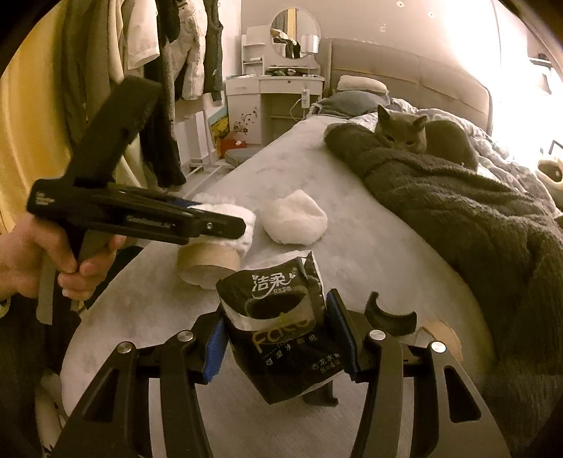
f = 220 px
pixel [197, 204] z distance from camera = 0.205 meters
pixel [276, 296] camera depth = 0.094 meters
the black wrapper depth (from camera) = 0.091 meters
